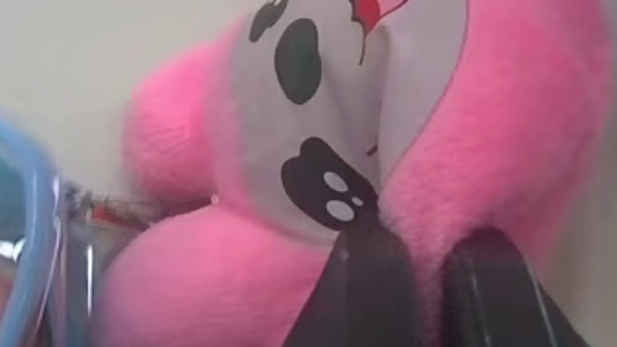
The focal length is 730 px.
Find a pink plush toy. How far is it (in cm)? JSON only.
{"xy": [421, 85], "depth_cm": 9.0}
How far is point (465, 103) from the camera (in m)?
0.087
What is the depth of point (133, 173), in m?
0.147
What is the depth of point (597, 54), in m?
0.104
